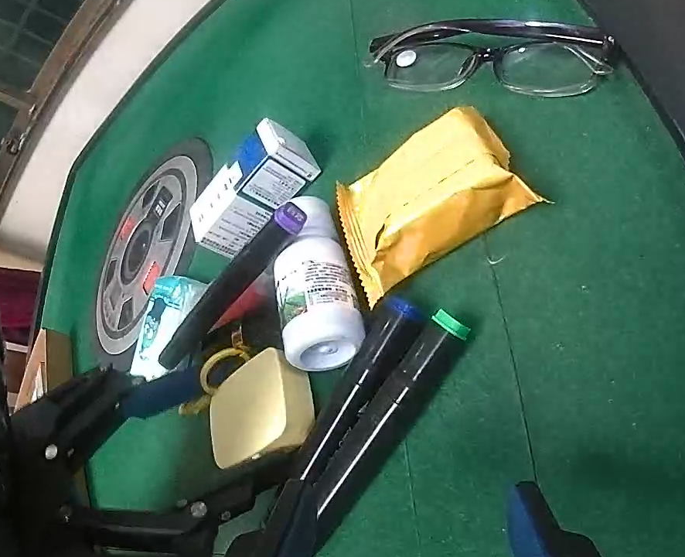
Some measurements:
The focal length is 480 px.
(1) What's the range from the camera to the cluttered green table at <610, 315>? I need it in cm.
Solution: Roughly 14.1 centimeters from the viewpoint.
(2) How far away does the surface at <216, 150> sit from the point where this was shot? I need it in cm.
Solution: It's roughly 38.3 centimeters from the lens.
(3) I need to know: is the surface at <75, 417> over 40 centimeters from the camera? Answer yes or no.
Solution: No
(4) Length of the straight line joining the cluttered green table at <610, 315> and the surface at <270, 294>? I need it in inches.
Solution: Estimated: 6.2 inches.
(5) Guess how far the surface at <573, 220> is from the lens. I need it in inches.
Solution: Roughly 6.4 inches.
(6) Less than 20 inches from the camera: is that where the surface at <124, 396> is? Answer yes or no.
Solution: Yes
